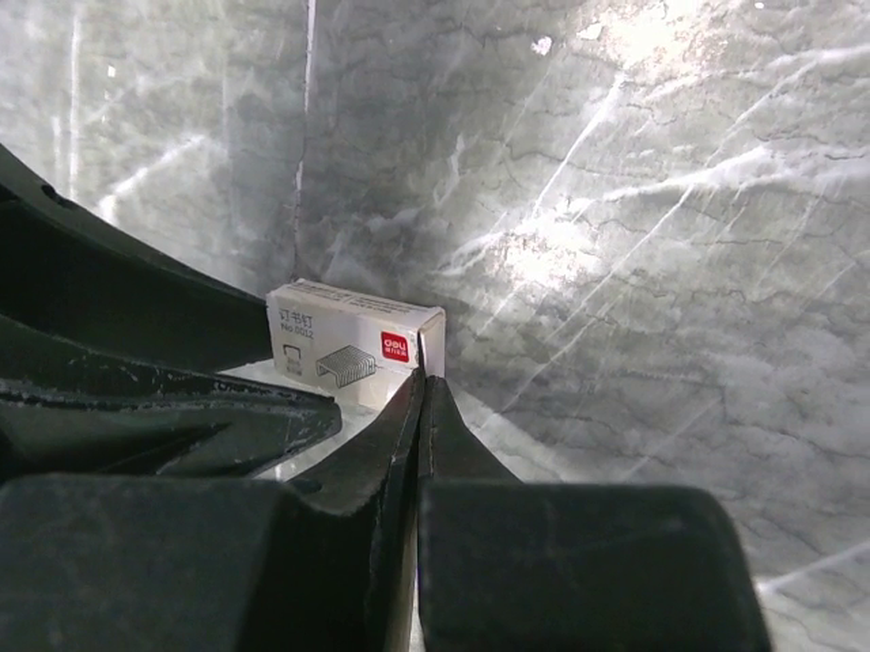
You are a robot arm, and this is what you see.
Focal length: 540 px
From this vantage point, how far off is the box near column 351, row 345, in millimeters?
154mm
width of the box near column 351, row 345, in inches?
1.3in
